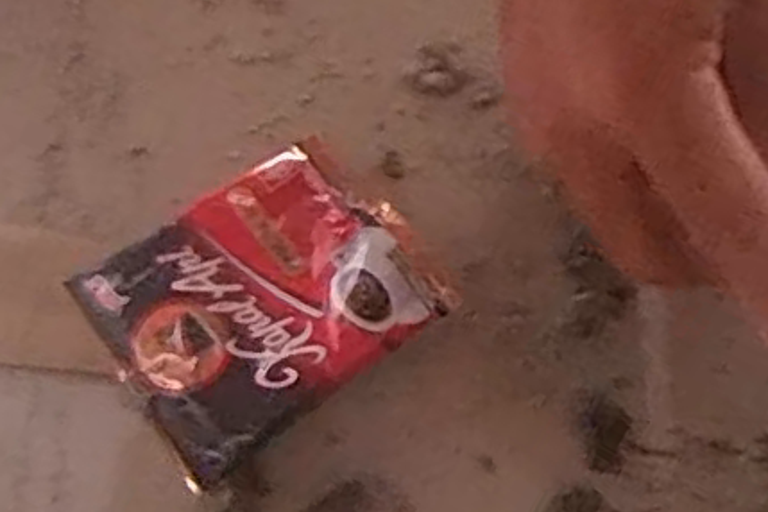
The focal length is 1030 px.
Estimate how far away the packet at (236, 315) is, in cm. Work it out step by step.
Edges: (132, 391), (407, 222)
True size ≈ 10.8 cm
Size in the image = √((407 - 132)² + (391 - 222)²) = 323 px
Depth = focal length × true size / size in the image = 1030 × 10.8 / 323 = 34.4 cm
